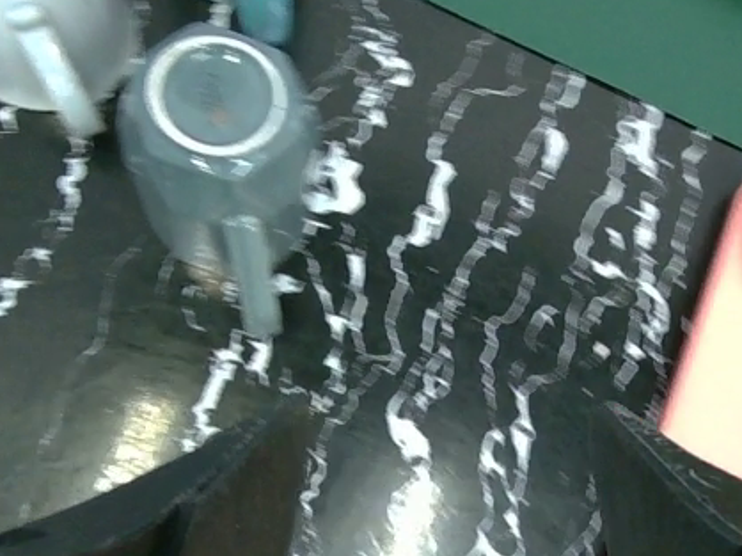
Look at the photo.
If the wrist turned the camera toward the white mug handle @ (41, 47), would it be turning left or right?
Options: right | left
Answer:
left
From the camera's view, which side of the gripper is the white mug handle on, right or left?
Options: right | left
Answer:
left
